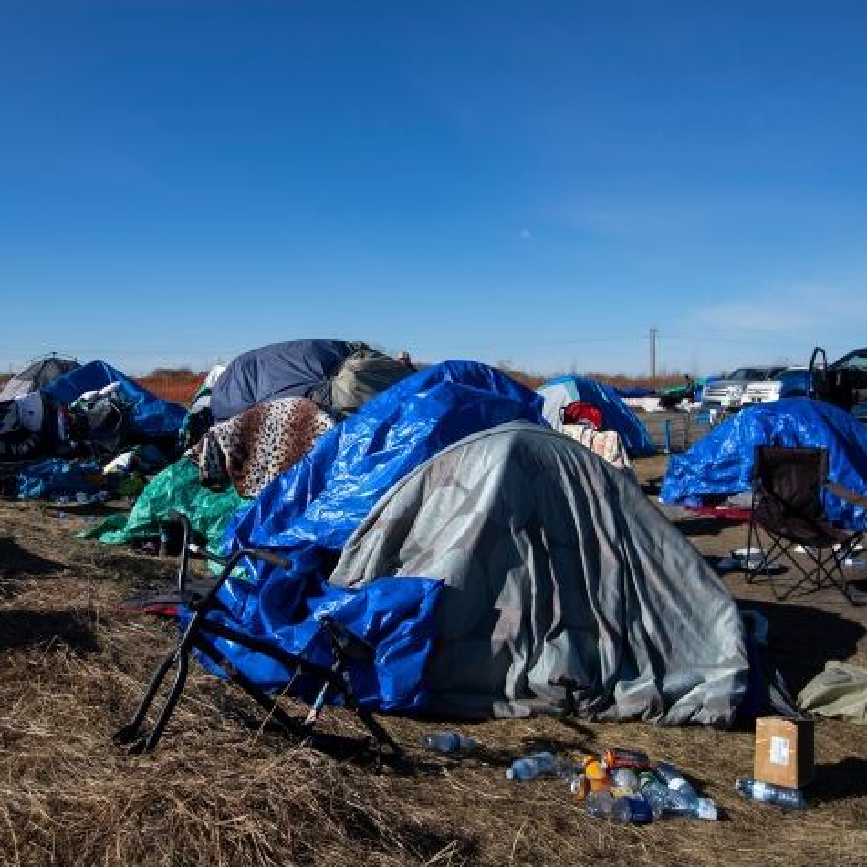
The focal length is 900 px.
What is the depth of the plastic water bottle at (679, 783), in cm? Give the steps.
Edge pixels: (659, 762), (691, 799)
True size ≈ 20.4 cm
Apparent size = √((691 - 659)² + (799 - 762)²) = 49 px
Depth = focal length × true size / apparent size = 900 × 20.4 / 49 = 374.7 cm
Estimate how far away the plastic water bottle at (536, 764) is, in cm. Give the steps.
Edge pixels: (505, 772), (560, 761)
True size ≈ 24.1 cm
Apparent size = √((560 - 505)² + (772 - 761)²) = 56 px
Depth = focal length × true size / apparent size = 900 × 24.1 / 56 = 387.3 cm
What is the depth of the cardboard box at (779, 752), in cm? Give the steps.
Edge pixels: (783, 716), (783, 787)
True size ≈ 29.6 cm
Apparent size = 787 - 716 = 71 px
Depth = focal length × true size / apparent size = 900 × 29.6 / 71 = 375.2 cm
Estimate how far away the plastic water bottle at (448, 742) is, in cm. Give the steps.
Edge pixels: (423, 739), (478, 748)
True size ≈ 25.1 cm
Apparent size = √((478 - 423)² + (748 - 739)²) = 56 px
Depth = focal length × true size / apparent size = 900 × 25.1 / 56 = 403.4 cm
